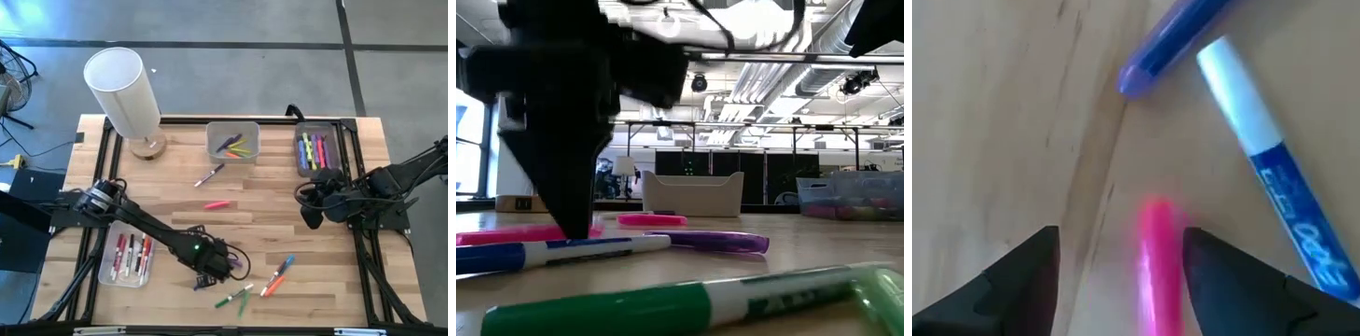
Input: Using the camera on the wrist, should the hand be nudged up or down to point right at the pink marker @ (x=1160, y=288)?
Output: Down
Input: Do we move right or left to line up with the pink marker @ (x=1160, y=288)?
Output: Right
